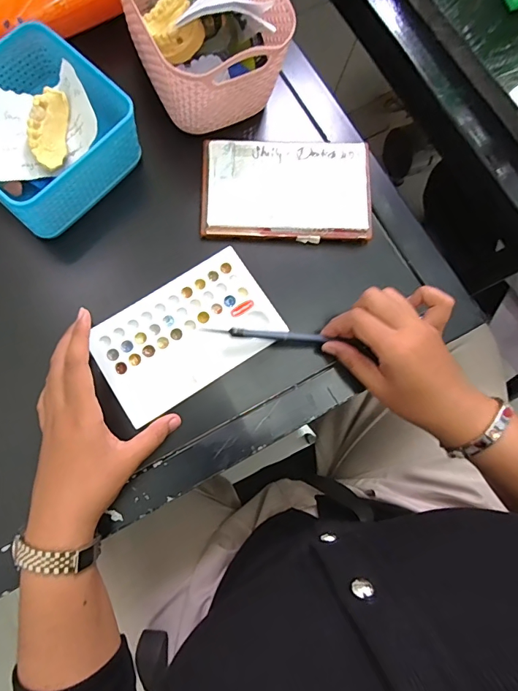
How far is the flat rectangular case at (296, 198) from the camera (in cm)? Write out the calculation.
Opposite edges: (201, 190), (370, 193)
Real span ≈ 15.6 cm
Span in the image = √((370 - 201)² + (193 - 190)²) = 169 px
Focal length ≈ 410 px
Depth = focal length · real span / span in the image = 410 · 15.6 / 169 = 37.8 cm
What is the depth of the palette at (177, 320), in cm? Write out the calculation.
Opposite edges: (107, 384), (262, 289)
Real span ≈ 15.6 cm
Span in the image = √((262 - 107)² + (384 - 289)²) = 182 px
Depth = focal length · real span / span in the image = 410 · 15.6 / 182 = 35.1 cm
